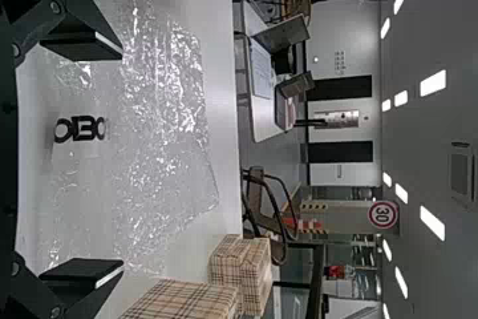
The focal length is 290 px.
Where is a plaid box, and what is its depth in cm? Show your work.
Location: (177, 299)
Edges: (141, 299), (237, 299)
Apparent size = 237 - 141 = 96 px
Physical size ≈ 11.1 cm
Depth = focal length · physical size / apparent size = 290 · 11.1 / 96 = 33.5 cm
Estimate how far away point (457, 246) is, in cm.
405.1
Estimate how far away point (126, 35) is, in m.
0.261
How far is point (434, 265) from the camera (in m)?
4.902
